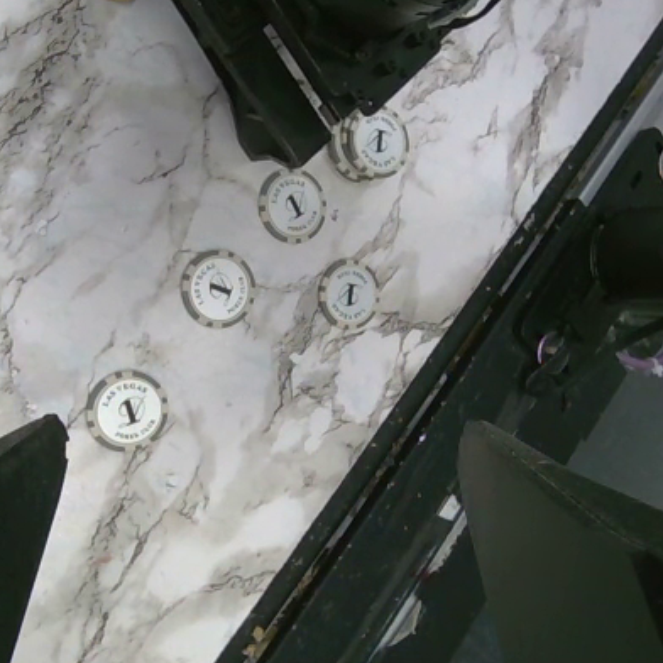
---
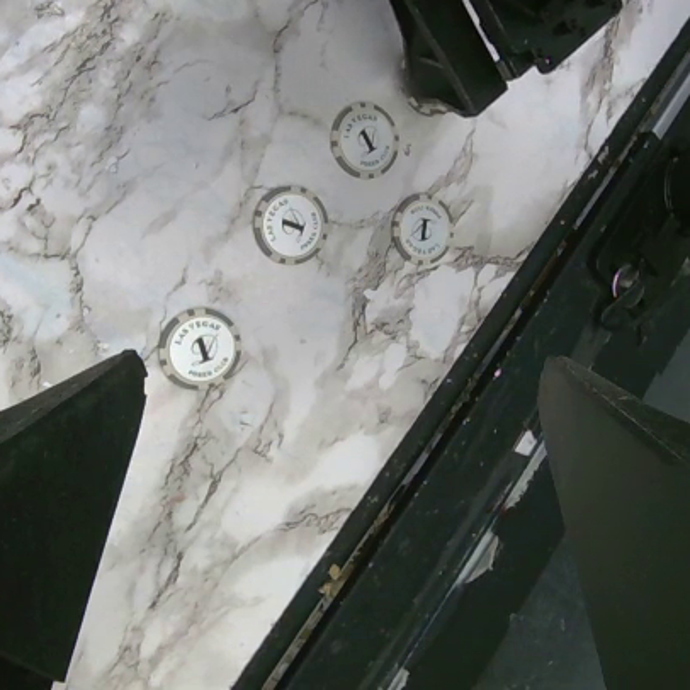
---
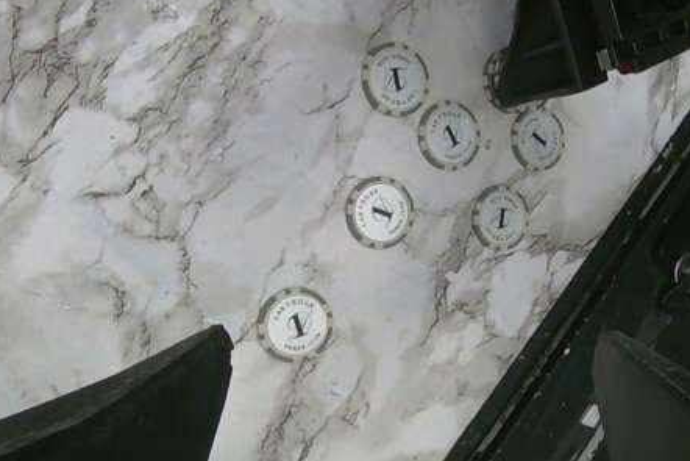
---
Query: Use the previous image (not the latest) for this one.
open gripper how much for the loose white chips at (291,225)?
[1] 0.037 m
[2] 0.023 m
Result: [1]
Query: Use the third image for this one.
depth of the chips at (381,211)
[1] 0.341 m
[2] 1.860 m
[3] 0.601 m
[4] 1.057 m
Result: [1]
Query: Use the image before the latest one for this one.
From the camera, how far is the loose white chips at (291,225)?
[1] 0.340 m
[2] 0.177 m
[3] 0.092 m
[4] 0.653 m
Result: [1]
